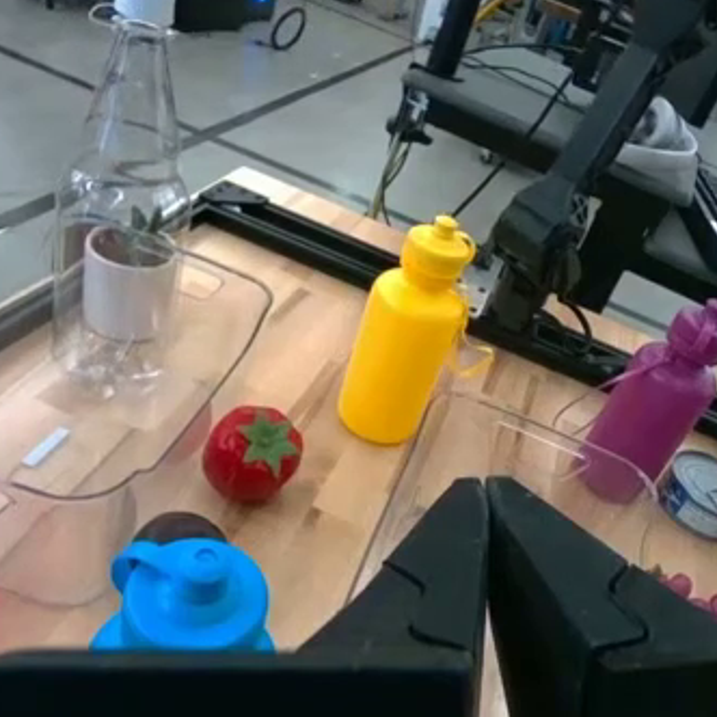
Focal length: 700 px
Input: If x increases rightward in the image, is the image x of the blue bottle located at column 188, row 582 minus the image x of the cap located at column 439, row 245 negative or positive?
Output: Negative
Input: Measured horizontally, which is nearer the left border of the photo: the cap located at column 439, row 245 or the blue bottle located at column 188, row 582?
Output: The blue bottle
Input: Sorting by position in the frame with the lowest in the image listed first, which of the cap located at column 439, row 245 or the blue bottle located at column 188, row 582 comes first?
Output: The blue bottle
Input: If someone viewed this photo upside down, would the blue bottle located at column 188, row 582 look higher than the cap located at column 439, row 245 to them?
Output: Yes
